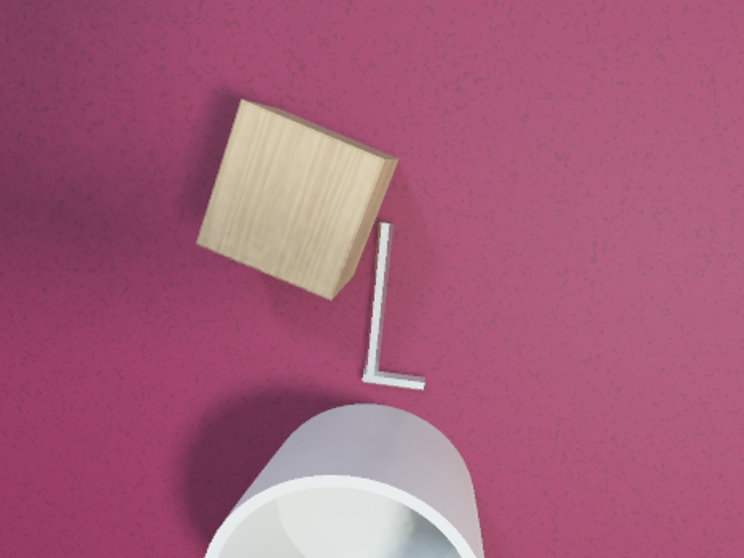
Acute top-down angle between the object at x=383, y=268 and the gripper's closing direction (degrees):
83
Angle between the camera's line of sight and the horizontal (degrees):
77
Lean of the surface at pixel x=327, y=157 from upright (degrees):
90
